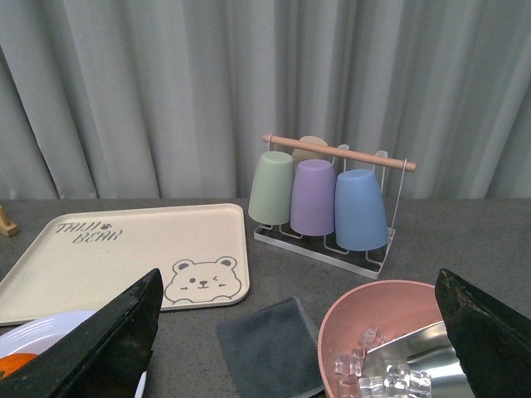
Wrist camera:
The plate at column 37, row 335 would vanish from the frame earliest under a pan in which direction, left or right?
Answer:
right
Which image half, left or right, should the arm drop a lid in so it is on the other side from the part of the pink bowl at column 399, row 307?
Answer:
left
If the wrist turned the camera away from the pink bowl at column 399, row 307, would it be turning left or right?
Answer:
left
Is the part of the plate at column 37, row 335 lost if only the right half of the frame is kept?
Answer:
yes
